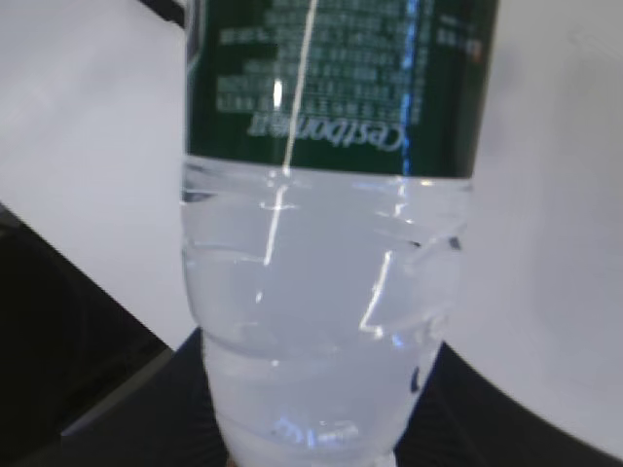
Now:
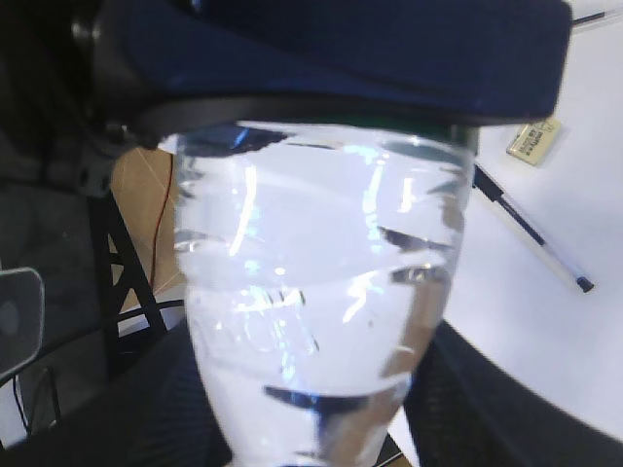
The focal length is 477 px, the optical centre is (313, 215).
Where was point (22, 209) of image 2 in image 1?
out of view
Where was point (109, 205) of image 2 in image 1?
out of view
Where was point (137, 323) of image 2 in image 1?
out of view
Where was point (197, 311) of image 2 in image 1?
moved
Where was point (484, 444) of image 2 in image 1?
on the gripper
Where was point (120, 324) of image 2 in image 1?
out of view
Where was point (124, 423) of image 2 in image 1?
on the gripper
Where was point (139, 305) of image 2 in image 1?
out of view
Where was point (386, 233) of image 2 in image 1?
moved
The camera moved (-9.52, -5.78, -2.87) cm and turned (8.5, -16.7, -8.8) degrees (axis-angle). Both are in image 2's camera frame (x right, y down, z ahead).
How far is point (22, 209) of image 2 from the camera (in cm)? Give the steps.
Same point in image 1: out of view, so can't triangulate
Depth by eye ≈ 46.3 cm
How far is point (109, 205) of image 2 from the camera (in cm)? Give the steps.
Same point in image 1: out of view, so can't triangulate
Depth by eye ≈ 46.4 cm
